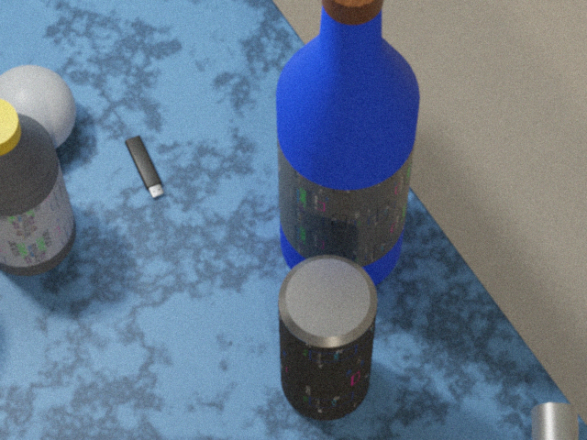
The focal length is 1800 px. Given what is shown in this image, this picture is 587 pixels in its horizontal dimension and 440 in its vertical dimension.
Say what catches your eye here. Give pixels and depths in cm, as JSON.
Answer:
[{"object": "bottle", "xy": [346, 141], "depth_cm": 92.3}, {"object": "ball", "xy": [40, 98], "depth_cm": 109.7}]

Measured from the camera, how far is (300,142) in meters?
0.94

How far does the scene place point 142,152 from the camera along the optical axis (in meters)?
1.14

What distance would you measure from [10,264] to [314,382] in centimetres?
21.4

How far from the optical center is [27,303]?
110.0cm

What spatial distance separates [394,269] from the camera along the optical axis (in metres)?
1.11

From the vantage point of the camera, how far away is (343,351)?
3.145 feet

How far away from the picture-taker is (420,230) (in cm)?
111.8

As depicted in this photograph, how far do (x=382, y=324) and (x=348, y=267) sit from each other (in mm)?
137

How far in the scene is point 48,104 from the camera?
109.8cm

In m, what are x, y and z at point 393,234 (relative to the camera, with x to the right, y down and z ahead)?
(0.058, 0.008, 1.049)

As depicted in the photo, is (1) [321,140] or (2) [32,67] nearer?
(1) [321,140]

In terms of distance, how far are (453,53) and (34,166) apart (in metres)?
0.93

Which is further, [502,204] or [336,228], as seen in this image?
[502,204]

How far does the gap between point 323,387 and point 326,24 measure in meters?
0.24

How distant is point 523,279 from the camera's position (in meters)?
1.77

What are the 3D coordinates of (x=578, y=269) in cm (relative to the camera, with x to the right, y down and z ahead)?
(28.1, 4.8, 177.2)

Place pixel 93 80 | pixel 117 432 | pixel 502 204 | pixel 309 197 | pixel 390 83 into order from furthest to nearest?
1. pixel 502 204
2. pixel 93 80
3. pixel 117 432
4. pixel 309 197
5. pixel 390 83
